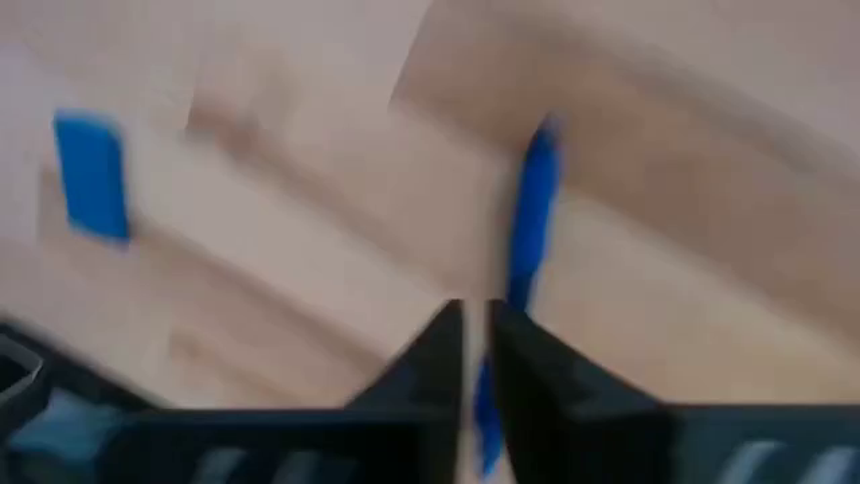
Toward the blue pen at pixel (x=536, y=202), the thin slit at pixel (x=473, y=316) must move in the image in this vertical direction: up.
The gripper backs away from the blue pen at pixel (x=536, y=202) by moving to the left.
